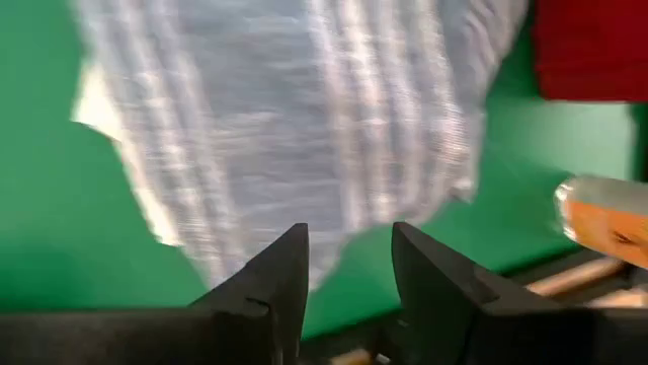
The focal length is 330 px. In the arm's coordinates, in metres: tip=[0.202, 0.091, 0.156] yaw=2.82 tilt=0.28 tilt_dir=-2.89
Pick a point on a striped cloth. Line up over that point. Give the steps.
Striped cloth: at (298, 102)
Going straight down, the gripper lands at: (309, 189)
Offset right in the image ≈ -0.008 m
Offset up in the image ≈ 0.046 m
Image right, in the arm's axes = (cos(yaw), sin(yaw)) = (cos(2.82), sin(2.82)) = (-0.949, 0.316)
Image up, in the arm's axes = (-sin(yaw), cos(yaw)) = (-0.316, -0.949)
Move = offset right × image right + offset up × image up = -0.008 × (-0.949, 0.316) + 0.046 × (-0.316, -0.949) = (-0.007, -0.046) m
Goal = tip + move = (0.202, 0.091) + (-0.007, -0.046) = (0.195, 0.045) m
Length of the move = √((-0.007)² + (-0.046)²) = 0.047 m
Lined up to begin with (within 0.02 m)? 0.047 ≥ 0.02, so no
